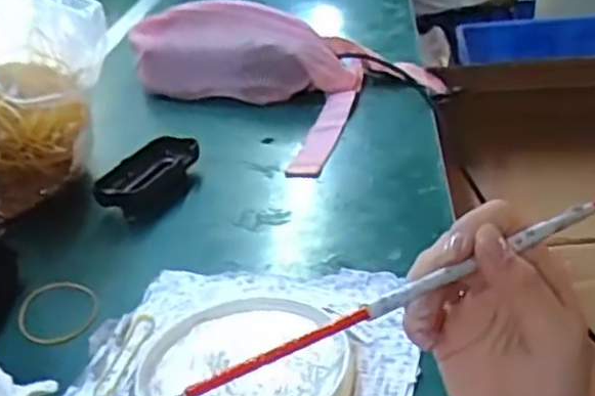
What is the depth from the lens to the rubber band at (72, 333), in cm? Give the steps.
Edge pixels: (18, 313), (97, 313)
Physical size parallel to the image plane ≈ 5.6 cm
Size in the image = 97 - 18 = 79 px
Focal length ≈ 690 px
Distance from the camera = focal length * physical size / size in the image = 690 * 5.6 / 79 = 48.9 cm
